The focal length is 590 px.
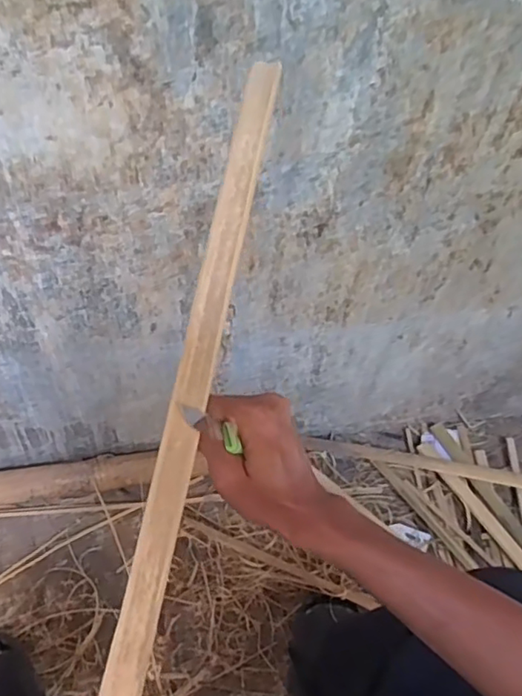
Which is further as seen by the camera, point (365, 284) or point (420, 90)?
point (365, 284)

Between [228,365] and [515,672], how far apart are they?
0.666m

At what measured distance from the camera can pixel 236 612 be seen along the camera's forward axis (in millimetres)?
957

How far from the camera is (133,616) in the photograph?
32.9 cm

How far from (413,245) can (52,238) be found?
1.607 ft

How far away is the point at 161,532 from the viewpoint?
1.125ft

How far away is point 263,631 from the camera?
3.109ft

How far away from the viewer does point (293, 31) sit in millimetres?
620

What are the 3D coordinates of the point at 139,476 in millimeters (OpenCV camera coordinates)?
(-241, 256, 1094)

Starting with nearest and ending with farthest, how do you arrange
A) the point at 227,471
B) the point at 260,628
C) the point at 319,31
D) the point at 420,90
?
the point at 227,471
the point at 319,31
the point at 420,90
the point at 260,628

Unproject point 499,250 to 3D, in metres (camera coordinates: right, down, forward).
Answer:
(0.333, -0.129, 0.919)

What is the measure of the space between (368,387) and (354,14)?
0.654 meters

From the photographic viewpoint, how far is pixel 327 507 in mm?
434

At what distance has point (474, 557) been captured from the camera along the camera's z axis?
1056mm

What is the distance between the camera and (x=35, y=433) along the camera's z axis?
1034 millimetres

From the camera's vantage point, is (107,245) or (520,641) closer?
(520,641)

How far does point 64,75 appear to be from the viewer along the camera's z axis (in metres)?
0.592

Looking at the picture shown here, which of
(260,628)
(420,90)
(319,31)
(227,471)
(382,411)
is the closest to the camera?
(227,471)

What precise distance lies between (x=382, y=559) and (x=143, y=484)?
2.487 feet

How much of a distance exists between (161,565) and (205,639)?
2.286 feet

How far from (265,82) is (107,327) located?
20.12 inches

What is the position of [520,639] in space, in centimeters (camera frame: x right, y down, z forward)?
(17.7, 20.5, 40.9)
